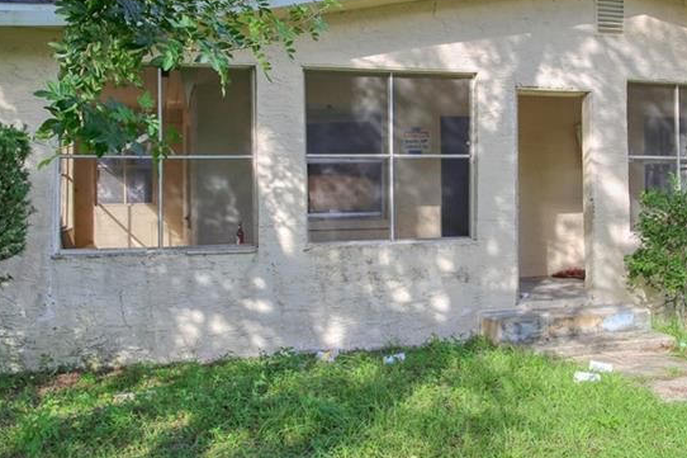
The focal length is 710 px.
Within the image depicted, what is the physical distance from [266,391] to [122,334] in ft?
5.57

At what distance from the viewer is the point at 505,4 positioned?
6787 mm

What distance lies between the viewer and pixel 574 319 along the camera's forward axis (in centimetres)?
671

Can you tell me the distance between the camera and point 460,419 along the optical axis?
176 inches

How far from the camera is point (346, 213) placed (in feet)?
22.7

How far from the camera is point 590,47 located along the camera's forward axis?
7.04m

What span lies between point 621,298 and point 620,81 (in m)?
2.29

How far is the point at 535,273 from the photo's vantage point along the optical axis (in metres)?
9.78

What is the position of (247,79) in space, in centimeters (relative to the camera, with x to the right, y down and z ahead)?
(-86, -137, 648)

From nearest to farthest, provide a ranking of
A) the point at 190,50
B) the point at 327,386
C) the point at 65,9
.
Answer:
the point at 65,9 < the point at 190,50 < the point at 327,386

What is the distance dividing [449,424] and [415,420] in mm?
213

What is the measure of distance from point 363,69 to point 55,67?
261 centimetres

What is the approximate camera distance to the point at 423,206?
23.2ft

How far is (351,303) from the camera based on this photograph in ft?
21.8

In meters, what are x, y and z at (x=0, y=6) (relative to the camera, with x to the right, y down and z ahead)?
(-2.58, -1.70, 5.55)

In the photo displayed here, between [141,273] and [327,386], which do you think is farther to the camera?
[141,273]

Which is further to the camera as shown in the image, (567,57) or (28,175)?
(567,57)

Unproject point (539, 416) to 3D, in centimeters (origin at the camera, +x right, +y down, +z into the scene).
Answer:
(125, 118, 446)

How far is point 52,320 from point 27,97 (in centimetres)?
184

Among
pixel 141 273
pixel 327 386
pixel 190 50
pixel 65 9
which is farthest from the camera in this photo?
pixel 141 273

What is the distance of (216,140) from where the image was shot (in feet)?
22.1

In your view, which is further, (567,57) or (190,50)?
(567,57)

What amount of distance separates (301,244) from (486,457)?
120 inches
